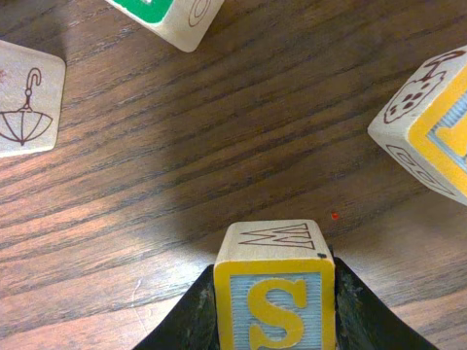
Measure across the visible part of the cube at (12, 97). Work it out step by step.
Actual size ≈ 2.9 cm
Opposite edges: (12, 44), (12, 155)
Size in the image = 155 − 44 = 111 px
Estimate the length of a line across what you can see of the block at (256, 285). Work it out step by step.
Actual size ≈ 2.9 cm
Opposite edges: (215, 286), (334, 284)
Size in the image = √((334 − 215)² + (286 − 284)²) = 119 px
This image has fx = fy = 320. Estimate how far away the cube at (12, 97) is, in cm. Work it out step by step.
Distance = focal length × actual size ÷ size in the image = 320 × 2.9 ÷ 111 = 8.4 cm
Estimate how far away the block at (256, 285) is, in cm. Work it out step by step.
Distance = focal length × actual size ÷ size in the image = 320 × 2.9 ÷ 119 = 7.8 cm
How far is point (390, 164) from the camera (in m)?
0.102
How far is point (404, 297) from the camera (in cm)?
11.1
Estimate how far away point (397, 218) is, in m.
0.106
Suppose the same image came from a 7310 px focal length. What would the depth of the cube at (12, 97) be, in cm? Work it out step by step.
Distance = focal length × actual size ÷ size in the image = 7310 × 2.9 ÷ 111 = 191.0 cm
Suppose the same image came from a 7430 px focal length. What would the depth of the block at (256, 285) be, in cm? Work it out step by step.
Distance = focal length × actual size ÷ size in the image = 7430 × 2.9 ÷ 119 = 181.1 cm
